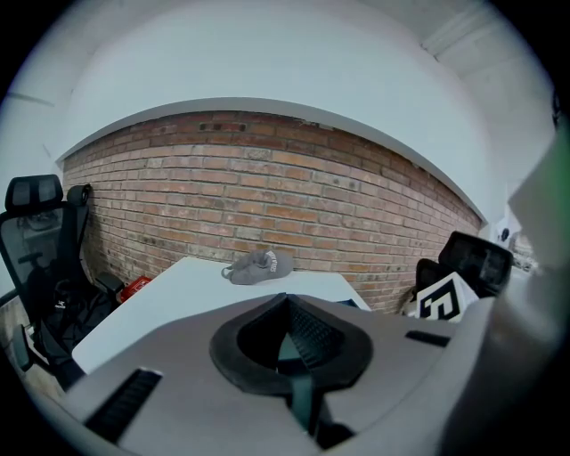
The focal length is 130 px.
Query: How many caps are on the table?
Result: Just one.
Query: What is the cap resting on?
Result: It is resting on a white table.
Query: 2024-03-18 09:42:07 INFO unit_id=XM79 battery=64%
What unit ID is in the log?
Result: The unit ID is XM79.
Query: Checking: how far is the surface at (x=354, y=196) from my camera right now?
Result: 23.2 in.
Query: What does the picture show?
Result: A fisheye view past a gripper shows a grey cap on a white table, with black office chairs on either side and a brick wall behind.
Query: distance from camera to the surface at (x=384, y=233)?
Result: 25.4 in.
Query: Depth to the table @ (x=168, y=299), please.
Result: 12.0 in.
Query: Of the cap @ (x=257, y=266) and the brick wall @ (x=266, y=196), which lies nearer to the camera?
Result: The cap.
